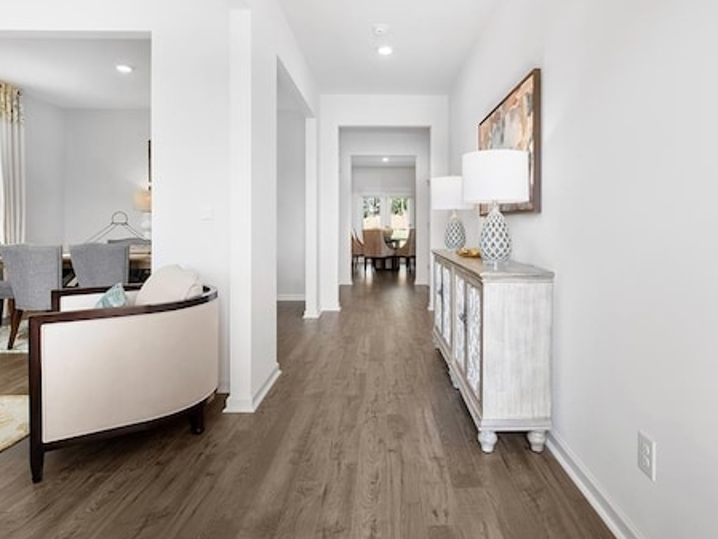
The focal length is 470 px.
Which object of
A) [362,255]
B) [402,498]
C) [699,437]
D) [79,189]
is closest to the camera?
[699,437]

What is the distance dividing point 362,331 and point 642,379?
339 centimetres

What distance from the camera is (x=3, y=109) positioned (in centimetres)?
554

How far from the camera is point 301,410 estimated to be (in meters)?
2.71

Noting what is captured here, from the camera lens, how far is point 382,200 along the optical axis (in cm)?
1327

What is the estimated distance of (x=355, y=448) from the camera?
2.20m

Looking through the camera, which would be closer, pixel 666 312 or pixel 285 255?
pixel 666 312

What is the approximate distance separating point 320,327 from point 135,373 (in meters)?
2.90

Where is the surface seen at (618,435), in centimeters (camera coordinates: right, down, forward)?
(88, 57, 156)

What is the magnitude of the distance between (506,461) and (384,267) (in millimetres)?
10332

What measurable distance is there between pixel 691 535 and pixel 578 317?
2.88 ft

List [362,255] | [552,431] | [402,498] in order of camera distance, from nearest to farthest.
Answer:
[402,498] → [552,431] → [362,255]

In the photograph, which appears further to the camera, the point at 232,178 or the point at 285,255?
the point at 285,255

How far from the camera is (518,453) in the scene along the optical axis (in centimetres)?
211

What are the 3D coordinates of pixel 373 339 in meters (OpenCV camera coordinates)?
(0.14, 0.64, 4.34)

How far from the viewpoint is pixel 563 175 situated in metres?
2.07

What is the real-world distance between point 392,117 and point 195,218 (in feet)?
11.8

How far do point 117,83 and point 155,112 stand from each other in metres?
2.99

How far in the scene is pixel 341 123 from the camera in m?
5.96

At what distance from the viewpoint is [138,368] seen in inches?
84.9

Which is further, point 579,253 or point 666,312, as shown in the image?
point 579,253

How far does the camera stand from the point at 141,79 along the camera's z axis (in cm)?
530

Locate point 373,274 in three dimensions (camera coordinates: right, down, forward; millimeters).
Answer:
(350, 109, 10817)
